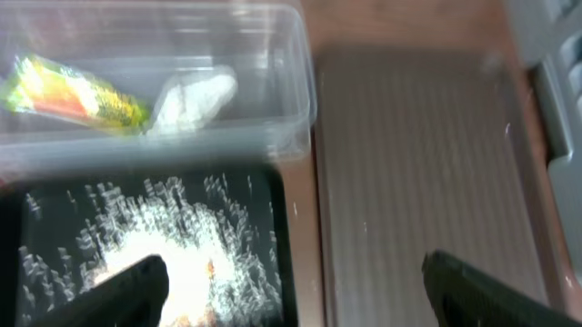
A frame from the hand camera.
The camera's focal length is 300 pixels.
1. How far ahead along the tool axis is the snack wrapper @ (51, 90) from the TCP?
24.5 centimeters in the pointing direction.
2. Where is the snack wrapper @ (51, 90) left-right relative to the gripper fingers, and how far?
About 25.9 centimeters left.
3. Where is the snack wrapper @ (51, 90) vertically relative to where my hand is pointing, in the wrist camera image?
Jog 0.5 centimeters up.
